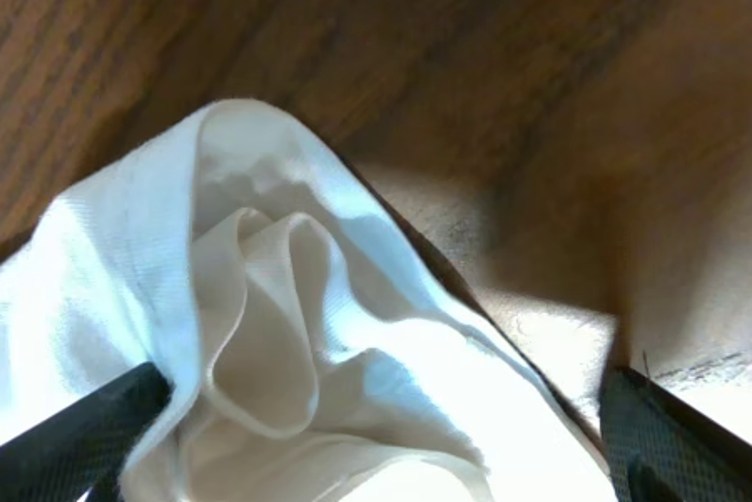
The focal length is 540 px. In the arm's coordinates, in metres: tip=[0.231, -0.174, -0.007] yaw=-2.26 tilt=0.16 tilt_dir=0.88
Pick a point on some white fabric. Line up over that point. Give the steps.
White fabric: at (219, 263)
Spot straight below the gripper: (386, 409)
Error right in the image ≈ -0.025 m
Error up in the image ≈ 0.030 m
Image right, in the arm's axes = (cos(yaw), sin(yaw)) = (cos(-2.26), sin(-2.26)) = (-0.636, -0.772)
Image up, in the arm's axes = (-sin(yaw), cos(yaw)) = (0.772, -0.636)
Move = error right * image right + error up * image up = -0.025 * (-0.636, -0.772) + 0.030 * (0.772, -0.636) = (0.039, 0.000) m
Goal = tip + move = (0.231, -0.174) + (0.039, 0.000) = (0.270, -0.174) m
Distance to move = sqrt(0.039^2 + 0.000^2) = 0.039 m
Lined up before the move (within 0.02 m)? 0.039 >= 0.02, so no
